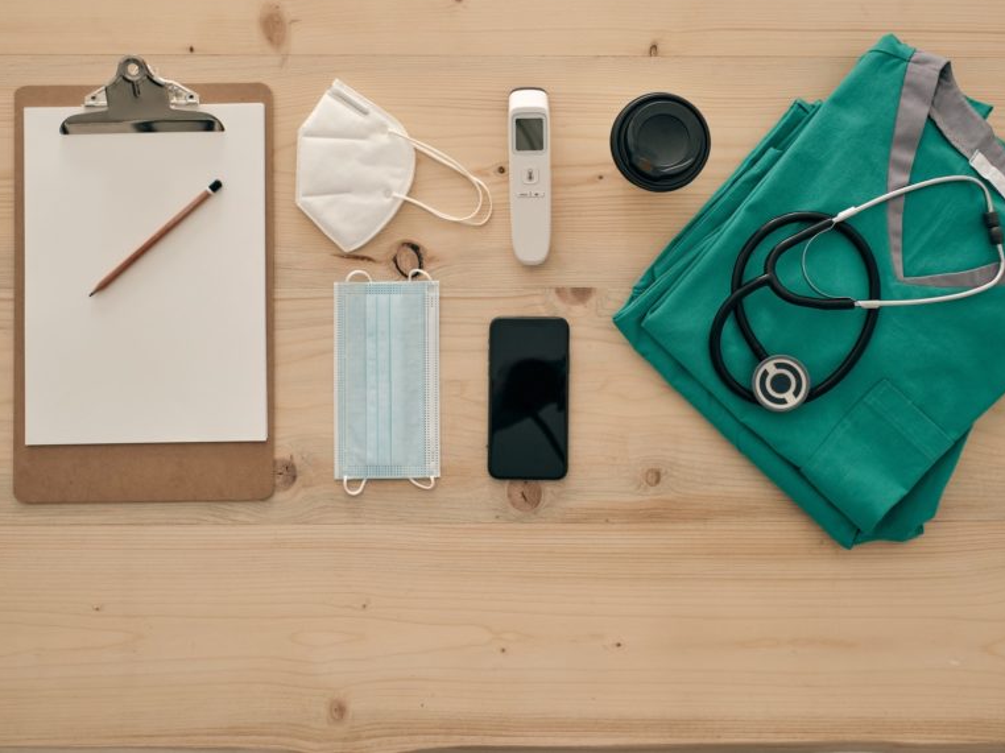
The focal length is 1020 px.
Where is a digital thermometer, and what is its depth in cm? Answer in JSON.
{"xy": [530, 174], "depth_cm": 87.3}
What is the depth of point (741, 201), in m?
0.885
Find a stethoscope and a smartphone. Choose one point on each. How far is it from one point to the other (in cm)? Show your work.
Stethoscope: pixel (789, 369), depth ≈ 85.9 cm
Smartphone: pixel (528, 398), depth ≈ 89.6 cm
Difference in the image plane ≈ 22.2 cm
Depth difference = 89.6 - 85.9 = 3.7 cm
Straight-line distance = √(difference in the image plane² + depth difference²) = √(22.2² + 3.7²) = 22.5 cm
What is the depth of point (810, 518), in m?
0.901
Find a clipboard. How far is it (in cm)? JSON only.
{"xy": [139, 458], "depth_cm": 89.7}
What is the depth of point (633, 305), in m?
0.883
